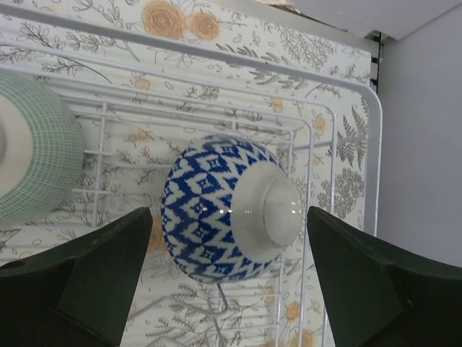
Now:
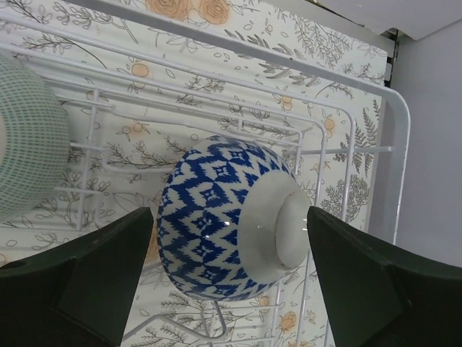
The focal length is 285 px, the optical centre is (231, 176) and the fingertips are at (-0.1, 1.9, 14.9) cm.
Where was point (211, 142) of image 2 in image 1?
[206, 141]
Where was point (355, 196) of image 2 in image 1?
[350, 189]
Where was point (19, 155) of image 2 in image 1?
[43, 159]
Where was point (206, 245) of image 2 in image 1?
[203, 227]
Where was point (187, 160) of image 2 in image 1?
[185, 157]
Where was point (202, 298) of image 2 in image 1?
[205, 279]
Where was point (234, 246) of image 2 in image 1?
[228, 227]
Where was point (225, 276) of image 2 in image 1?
[222, 254]
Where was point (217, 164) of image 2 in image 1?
[210, 157]
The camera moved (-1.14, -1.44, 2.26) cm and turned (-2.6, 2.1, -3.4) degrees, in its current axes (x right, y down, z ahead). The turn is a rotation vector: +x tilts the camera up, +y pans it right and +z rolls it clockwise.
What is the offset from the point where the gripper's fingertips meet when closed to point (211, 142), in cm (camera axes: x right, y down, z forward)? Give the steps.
Same point in image 1: (206, 141)
Lens distortion: small
Corrected for the turn = (206, 141) rotated by (2.6, -2.1, 3.4) degrees = (198, 126)
Disparity in y = 126 - 142 = -16 px
Pixels from centre = 126 - 176 = -50 px
Depth = (focal length * move down - pixels from centre * move ahead) / disparity = (285 * (-1.44) - (-50) * 2.26) / (-16) = (-410.4 - (-113)) / (-16) = -297.4 / (-16) = 18.6 cm
Right of the camera = (x - centre x) * depth / focal length = (211 - 231) * 18.6 / 285 = -1.3 cm
Down from the camera = (y - centre y) * depth / focal length = (142 - 176) * 18.6 / 285 = -2.2 cm
From the fingertips = (right, down, depth) - fingertips = (-1.3, -2.2, 18.6) - (-0.1, 1.9, 14.9) = (-1.2, -4.1, 3.7) cm
Between the fingers? no
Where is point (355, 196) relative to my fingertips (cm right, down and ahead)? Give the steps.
Same point in image 1: (350, 189)
Lens distortion: small
Corrected for the turn = (350, 189) rotated by (2.6, -2.1, 3.4) degrees = (337, 183)
Disparity in x = 337 - 355 = -18 px
Pixels from centre = 337 - 231 = 106 px
Depth = (focal length * move right - pixels from centre * move ahead) / disparity = (285 * (-1.14) - 106 * 2.26) / (-18) = (-324.9 - 239.56) / (-18) = -564.46 / (-18) = 31.4 cm
Right of the camera ~ 13.8 cm
Down from the camera ~ 2.3 cm
From the fingertips = (right, down, depth) - fingertips = (13.8, 2.3, 31.4) - (-0.1, 1.9, 14.9) = (13.9, 0.4, 16.5) cm
Between the fingers? no
